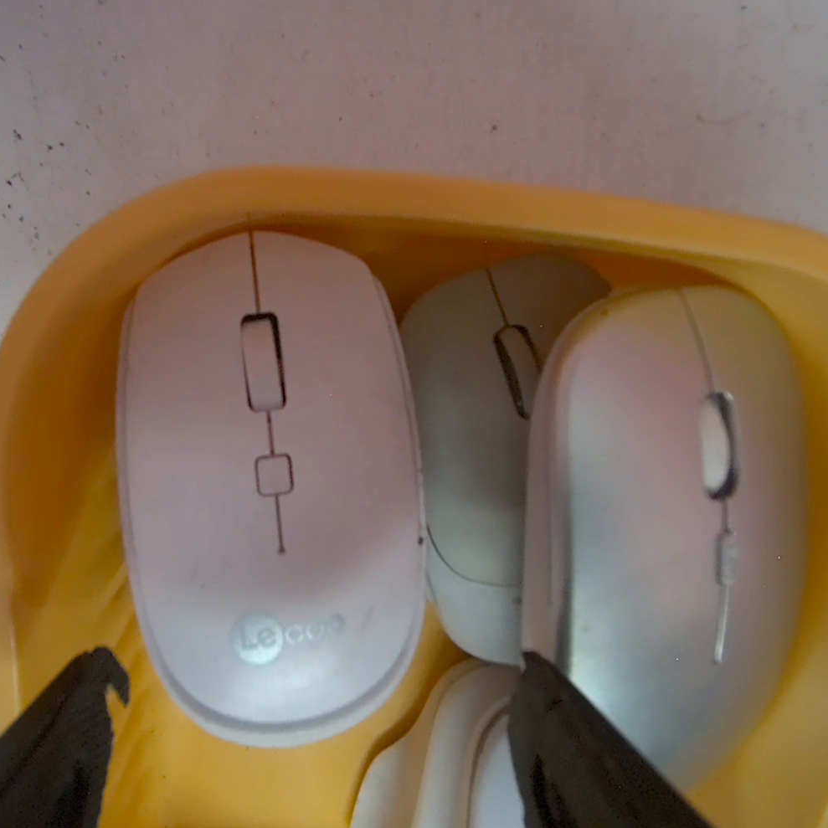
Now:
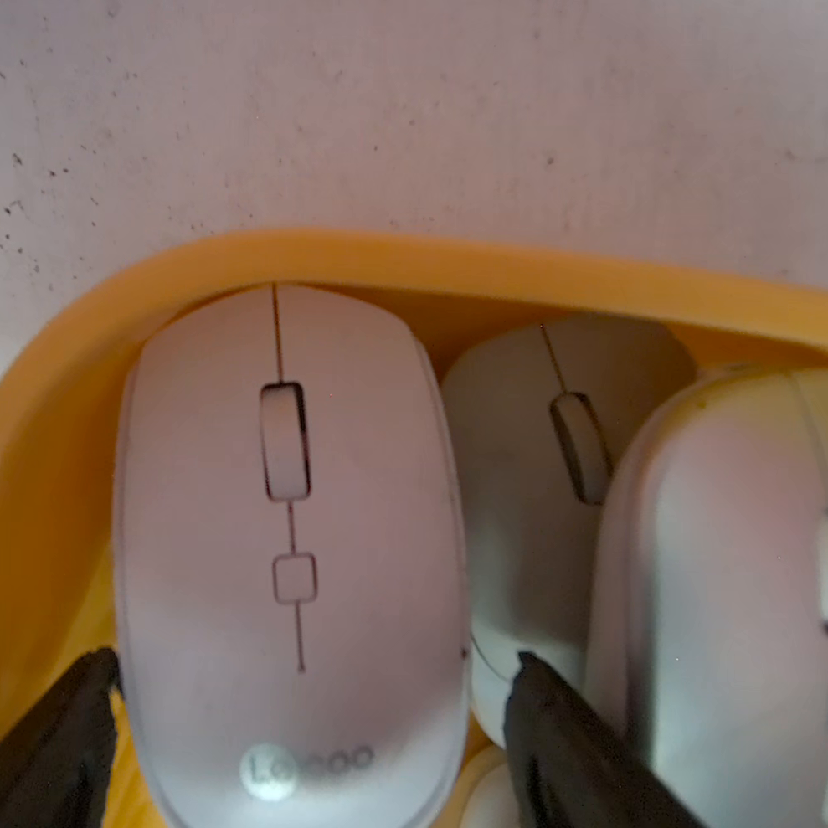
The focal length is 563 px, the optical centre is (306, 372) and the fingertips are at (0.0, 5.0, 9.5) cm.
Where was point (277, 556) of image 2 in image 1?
[258, 457]
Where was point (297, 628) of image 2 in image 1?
[277, 517]
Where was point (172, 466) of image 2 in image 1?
[166, 383]
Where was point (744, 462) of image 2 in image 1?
[640, 359]
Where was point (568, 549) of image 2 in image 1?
[510, 459]
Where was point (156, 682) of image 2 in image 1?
[158, 566]
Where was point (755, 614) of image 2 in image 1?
[651, 484]
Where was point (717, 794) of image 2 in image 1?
[627, 635]
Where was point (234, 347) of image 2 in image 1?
[217, 283]
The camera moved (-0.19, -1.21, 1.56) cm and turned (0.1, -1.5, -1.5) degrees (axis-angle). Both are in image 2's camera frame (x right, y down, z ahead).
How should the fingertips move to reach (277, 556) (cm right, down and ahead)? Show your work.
Match in image 1: (258, 457)
Lens distortion: small
With the camera's turn undone = (258, 457) rotated by (-0.1, 1.5, 1.5) degrees = (271, 457)
Shift in y = 457 − 556 = -99 px
Pixels from centre = 457 − 372 = 85 px
Depth = (focal length × move down − pixels from centre × move ahead) / shift = (563 × (-1.21) − 85 × 1.56) / (-99) = (-681.23 − 132.6) / (-99) = -813.83 / (-99) = 8.2 cm
Right of the camera ≈ -0.4 cm
Down from the camera ≈ 2.5 cm
Offset = (right, down, depth) − fingertips = (-0.4, 2.5, 8.2) − (0.0, 5.0, 9.5) = (-0.4, -2.5, -1.3) cm
Between the fingers? no
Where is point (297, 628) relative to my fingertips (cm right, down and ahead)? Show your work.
Match in image 1: (277, 517)
Lens distortion: small
With the camera's turn undone = (277, 517) rotated by (-0.1, 1.5, 1.5) degrees = (288, 517)
Shift in y = 517 − 628 = -111 px
Pixels from centre = 517 − 372 = 145 px
Depth = (focal length × move down − pixels from centre × move ahead) / shift = (563 × (-1.21) − 145 × 1.56) / (-111) = (-681.23 − 226.2) / (-111) = -907.43 / (-111) = 8.2 cm
Right of the camera ≈ -0.1 cm
Down from the camera ≈ 3.5 cm
Offset = (right, down, depth) − fingertips = (-0.1, 3.5, 8.2) − (0.0, 5.0, 9.5) = (-0.1, -1.5, -1.3) cm
Between the fingers? no
